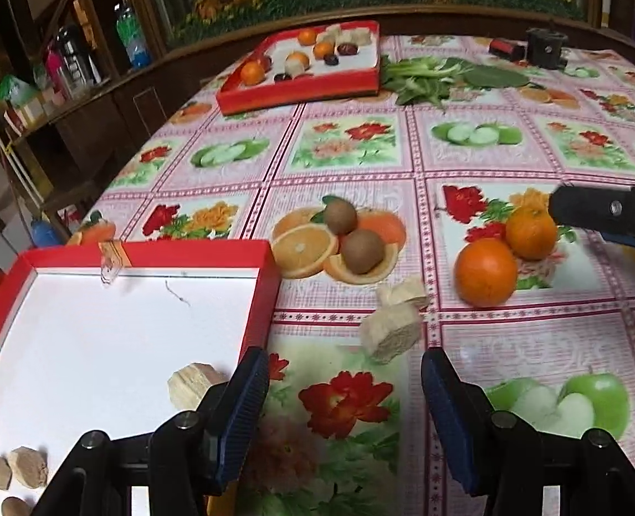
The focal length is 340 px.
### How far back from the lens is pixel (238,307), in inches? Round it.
7 inches.

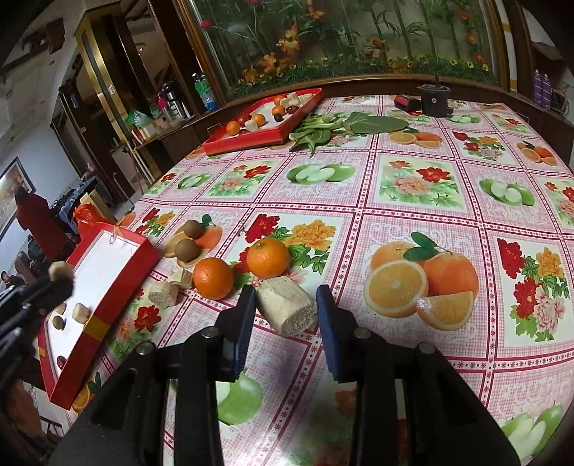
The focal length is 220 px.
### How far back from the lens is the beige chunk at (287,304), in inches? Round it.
4 inches.

